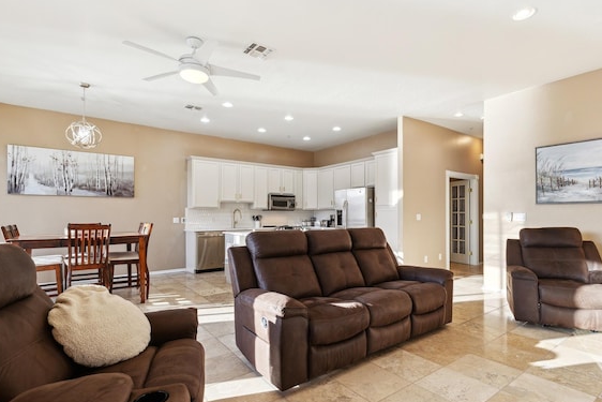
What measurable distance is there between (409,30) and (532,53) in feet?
4.97

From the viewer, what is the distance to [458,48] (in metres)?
3.29

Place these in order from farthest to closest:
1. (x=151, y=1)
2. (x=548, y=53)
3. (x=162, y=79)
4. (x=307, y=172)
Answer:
(x=307, y=172), (x=162, y=79), (x=548, y=53), (x=151, y=1)

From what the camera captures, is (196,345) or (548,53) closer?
(196,345)

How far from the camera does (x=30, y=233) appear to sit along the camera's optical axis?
16.7 ft

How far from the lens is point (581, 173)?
12.2 ft

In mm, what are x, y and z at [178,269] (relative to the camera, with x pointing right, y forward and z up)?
(-2451, 6354, -1382)

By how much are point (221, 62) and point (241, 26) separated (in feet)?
2.50

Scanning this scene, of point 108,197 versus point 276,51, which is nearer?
point 276,51

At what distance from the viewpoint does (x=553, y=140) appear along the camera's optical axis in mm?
3995

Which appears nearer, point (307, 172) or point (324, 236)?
point (324, 236)

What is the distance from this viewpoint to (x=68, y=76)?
3983 millimetres

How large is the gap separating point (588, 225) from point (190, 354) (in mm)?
4555

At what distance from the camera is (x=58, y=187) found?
17.4 ft

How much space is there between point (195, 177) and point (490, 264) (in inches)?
214

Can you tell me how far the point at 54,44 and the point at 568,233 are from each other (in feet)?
19.1

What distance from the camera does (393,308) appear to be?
2518 millimetres

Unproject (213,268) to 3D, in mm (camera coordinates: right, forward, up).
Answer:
(-1749, 6355, -1365)

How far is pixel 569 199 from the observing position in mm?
3807

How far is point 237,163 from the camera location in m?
6.88

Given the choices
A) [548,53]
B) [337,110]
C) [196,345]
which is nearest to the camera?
[196,345]

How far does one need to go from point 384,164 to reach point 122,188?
4.80 m

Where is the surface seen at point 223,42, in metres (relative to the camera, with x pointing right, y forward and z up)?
(-0.77, 3.22, 1.58)
